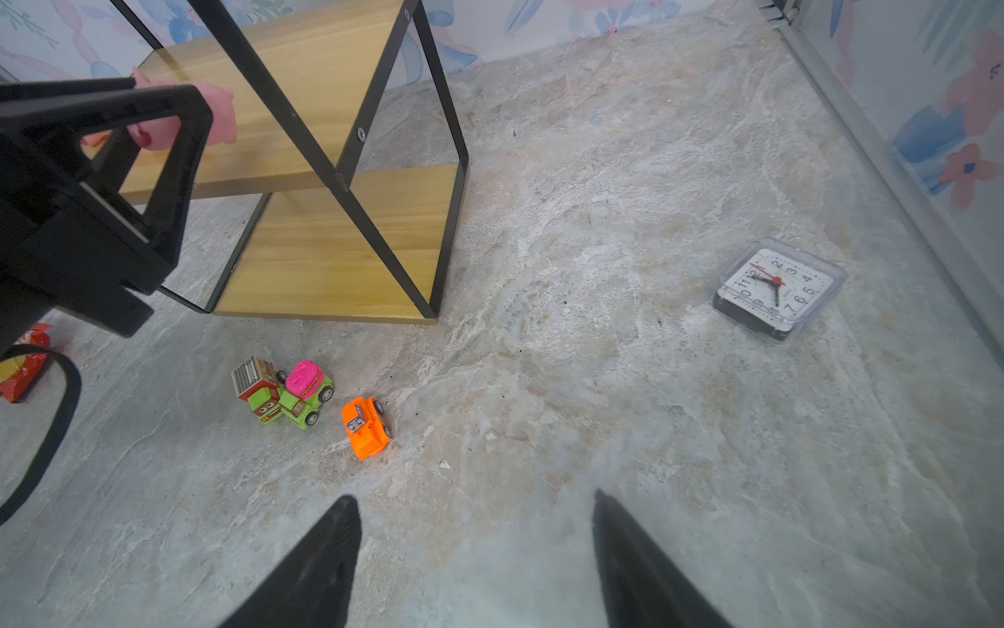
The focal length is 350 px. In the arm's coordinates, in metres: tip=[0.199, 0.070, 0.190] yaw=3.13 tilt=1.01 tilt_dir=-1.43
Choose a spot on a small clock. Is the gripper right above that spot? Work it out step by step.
Small clock: pixel (778, 288)
Spot straight below the gripper: (533, 525)
Offset right in the image ≈ 0.192 m
Offset up in the image ≈ 0.138 m
Image right, in the arm's axes = (cos(yaw), sin(yaw)) = (cos(3.13), sin(3.13)) = (-1.000, 0.012)
Image up, in the arm's axes = (-sin(yaw), cos(yaw)) = (-0.012, -1.000)
Move = offset right × image right + offset up × image up = 0.192 × (-1.000, 0.012) + 0.138 × (-0.012, -1.000) = (-0.194, -0.136) m
Goal = tip + move = (0.199, 0.070) + (-0.194, -0.136) = (0.005, -0.066) m
Distance to move = √((-0.194)² + (-0.136)²) = 0.237 m
Lined up (within 0.02 m)? 0.237 ≥ 0.02, so no
